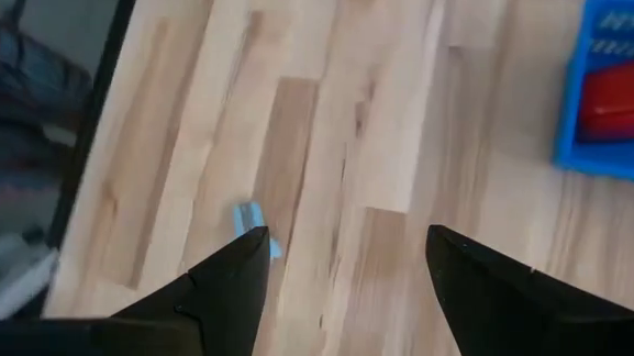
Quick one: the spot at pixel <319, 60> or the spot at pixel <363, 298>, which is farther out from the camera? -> the spot at pixel <319, 60>
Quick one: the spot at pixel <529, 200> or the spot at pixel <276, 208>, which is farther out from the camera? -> the spot at pixel <276, 208>
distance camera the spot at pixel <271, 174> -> 0.312 m
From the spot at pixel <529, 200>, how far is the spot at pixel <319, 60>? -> 0.206 m
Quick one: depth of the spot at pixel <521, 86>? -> 0.277 m
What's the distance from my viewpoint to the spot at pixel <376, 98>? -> 0.302 m
